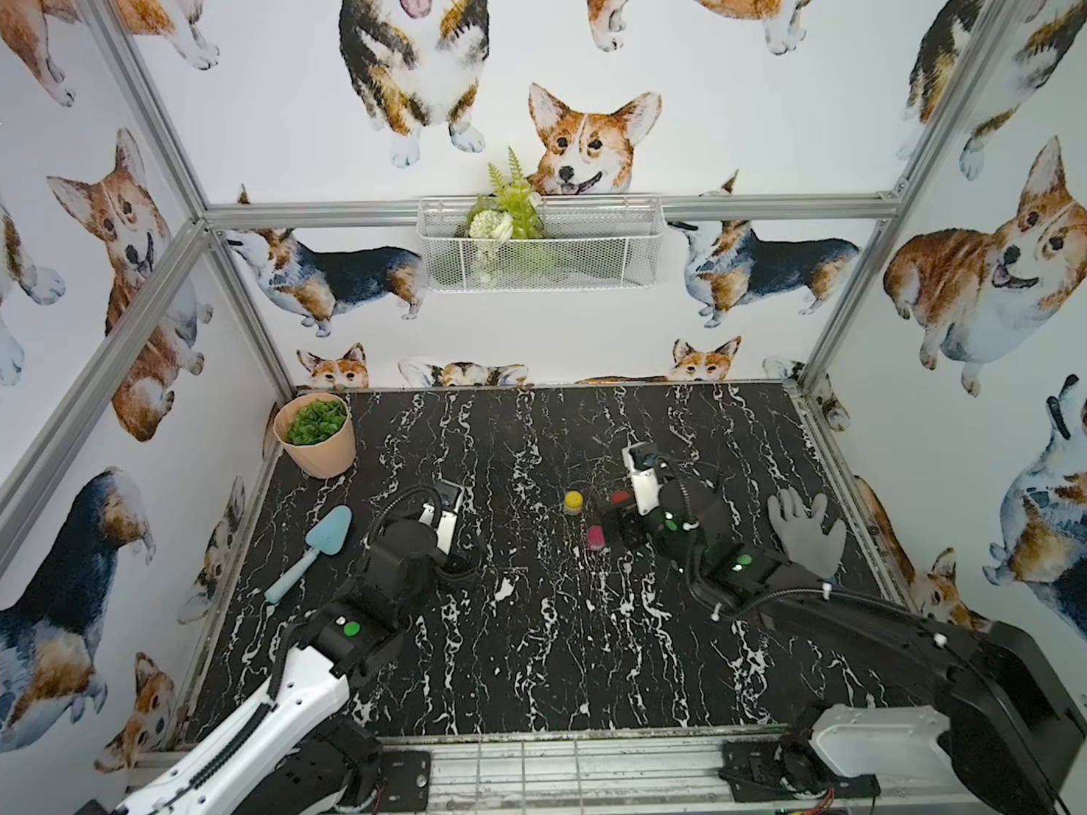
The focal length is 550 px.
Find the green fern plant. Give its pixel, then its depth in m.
(515, 210), 0.841 m
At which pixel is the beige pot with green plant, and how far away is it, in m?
(315, 431), 1.015 m
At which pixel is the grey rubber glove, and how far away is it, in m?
(814, 548), 0.966 m
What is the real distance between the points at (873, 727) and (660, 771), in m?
0.311
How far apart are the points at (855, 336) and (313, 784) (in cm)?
120.5
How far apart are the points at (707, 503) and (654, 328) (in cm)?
65.2
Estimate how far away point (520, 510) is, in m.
1.035
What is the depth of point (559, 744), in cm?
78.9
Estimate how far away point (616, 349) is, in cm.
123.2
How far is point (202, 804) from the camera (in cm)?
42.5
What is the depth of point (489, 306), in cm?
114.0
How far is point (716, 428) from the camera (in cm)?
116.5
